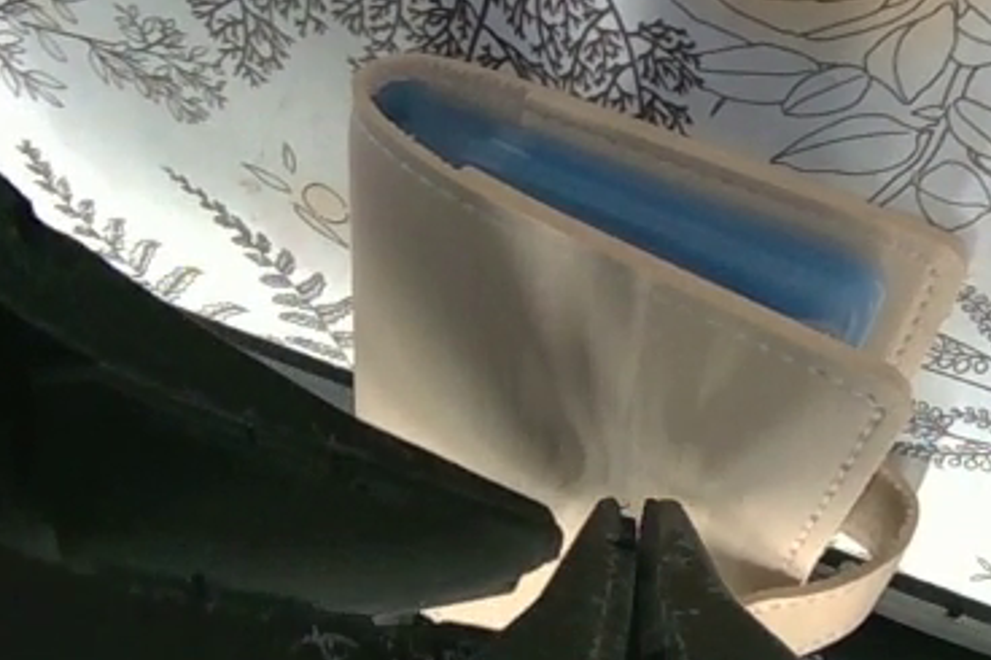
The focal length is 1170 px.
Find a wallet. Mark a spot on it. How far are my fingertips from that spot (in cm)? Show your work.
Where the fingertips would meet: pixel (640, 523), depth ≈ 14.9 cm
Wallet: pixel (647, 313), depth ≈ 13.4 cm
Forward = object depth − fingertip depth = 13.4 − 14.9 = -1.5 cm
Right of the fingertips ≈ 0.1 cm
Down from the fingertips ≈ -2.6 cm
Straight-line distance = √(forward² + right² + down²) = √((-1.5)² + 0.1² + (-2.6)²) = 3.0 cm
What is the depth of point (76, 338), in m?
0.106
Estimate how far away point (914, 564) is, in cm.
18.8
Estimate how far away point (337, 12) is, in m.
0.147
